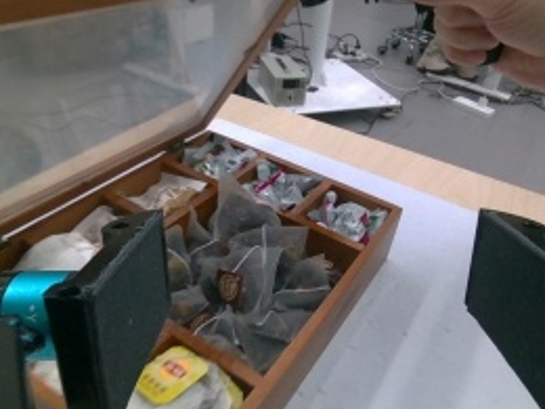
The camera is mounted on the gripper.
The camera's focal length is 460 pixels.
Quick one: tapping the yellow tag at x=175, y=370 to move it farther from the lid. left or right side, as seen in the image?
=> left
Quick one: tapping the yellow tag at x=175, y=370 to move it nearer the lid. left or right side, as seen in the image?
=> right
